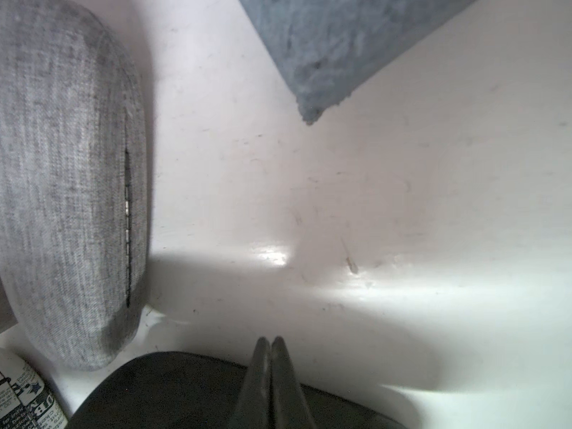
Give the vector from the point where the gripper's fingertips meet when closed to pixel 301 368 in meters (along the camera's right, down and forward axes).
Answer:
(0.016, 0.029, 0.039)

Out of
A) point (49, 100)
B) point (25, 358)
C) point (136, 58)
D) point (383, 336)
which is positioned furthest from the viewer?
point (25, 358)

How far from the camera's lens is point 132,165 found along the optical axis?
0.09 metres

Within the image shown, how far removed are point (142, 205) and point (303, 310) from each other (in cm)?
9.0

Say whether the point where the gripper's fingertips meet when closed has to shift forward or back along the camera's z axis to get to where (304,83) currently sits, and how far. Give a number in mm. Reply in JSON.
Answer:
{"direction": "back", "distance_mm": 34}

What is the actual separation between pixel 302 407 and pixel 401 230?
6.9 cm

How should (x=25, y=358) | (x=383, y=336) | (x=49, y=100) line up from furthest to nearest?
(x=25, y=358), (x=383, y=336), (x=49, y=100)

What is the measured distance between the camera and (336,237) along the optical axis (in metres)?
0.10

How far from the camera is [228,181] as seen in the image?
10.3cm

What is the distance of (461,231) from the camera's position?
0.10m

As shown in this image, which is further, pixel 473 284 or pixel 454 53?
pixel 473 284

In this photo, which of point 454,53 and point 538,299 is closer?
point 454,53

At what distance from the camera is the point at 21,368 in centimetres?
17.0

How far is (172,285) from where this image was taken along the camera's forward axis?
0.428 ft

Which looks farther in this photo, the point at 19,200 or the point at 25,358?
the point at 25,358

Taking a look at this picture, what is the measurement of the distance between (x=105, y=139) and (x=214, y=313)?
96mm

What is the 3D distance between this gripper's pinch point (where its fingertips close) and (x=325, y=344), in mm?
44

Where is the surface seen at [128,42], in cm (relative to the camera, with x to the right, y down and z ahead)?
(-6.3, -6.4, 9.1)

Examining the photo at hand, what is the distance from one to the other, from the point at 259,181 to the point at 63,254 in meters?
0.08

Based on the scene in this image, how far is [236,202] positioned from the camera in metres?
0.11

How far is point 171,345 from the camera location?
0.15 metres

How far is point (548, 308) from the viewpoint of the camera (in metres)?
0.10

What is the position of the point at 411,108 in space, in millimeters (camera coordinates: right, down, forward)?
(42, -34, 86)

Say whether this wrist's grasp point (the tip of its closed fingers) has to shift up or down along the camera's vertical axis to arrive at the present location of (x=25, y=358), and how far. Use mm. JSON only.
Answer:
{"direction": "down", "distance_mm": 63}

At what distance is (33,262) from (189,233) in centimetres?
6.2

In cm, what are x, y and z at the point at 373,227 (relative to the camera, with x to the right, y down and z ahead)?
(3.5, 0.5, 10.1)
